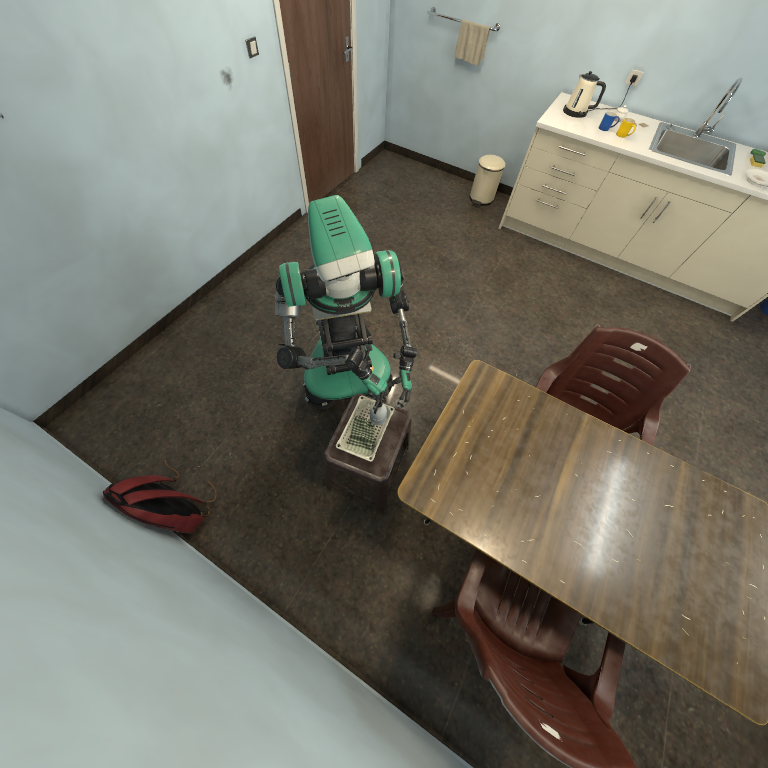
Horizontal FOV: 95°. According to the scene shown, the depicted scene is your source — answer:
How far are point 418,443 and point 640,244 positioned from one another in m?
2.476

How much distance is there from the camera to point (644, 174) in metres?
2.488

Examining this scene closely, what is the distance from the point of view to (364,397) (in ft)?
5.750

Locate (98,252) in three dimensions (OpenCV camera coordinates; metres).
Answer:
(-1.612, -0.743, 1.963)

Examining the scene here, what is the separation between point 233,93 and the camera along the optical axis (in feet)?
7.205

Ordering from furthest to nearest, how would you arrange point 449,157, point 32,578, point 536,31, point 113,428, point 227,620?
point 449,157
point 536,31
point 113,428
point 227,620
point 32,578

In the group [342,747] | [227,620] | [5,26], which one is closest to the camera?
[342,747]

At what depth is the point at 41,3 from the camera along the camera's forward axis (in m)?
1.371

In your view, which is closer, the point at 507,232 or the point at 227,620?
the point at 227,620

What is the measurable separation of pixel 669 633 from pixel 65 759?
1.552 meters

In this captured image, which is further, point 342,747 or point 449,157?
point 449,157

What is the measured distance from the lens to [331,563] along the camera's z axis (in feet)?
6.110

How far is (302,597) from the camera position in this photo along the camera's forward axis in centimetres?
177.9

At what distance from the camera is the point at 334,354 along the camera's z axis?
210.2 centimetres

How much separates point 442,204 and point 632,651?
3672mm

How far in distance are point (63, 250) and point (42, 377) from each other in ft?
2.483

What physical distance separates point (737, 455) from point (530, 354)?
1.444 m

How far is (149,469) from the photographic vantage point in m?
2.064

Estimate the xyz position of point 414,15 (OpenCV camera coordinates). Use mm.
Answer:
(261, -3151, 2973)

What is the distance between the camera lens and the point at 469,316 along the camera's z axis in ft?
9.128

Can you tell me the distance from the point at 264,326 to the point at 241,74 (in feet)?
5.163

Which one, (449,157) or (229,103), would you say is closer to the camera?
(229,103)

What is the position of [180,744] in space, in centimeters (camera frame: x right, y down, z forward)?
(-31.5, 55.9, 53.9)
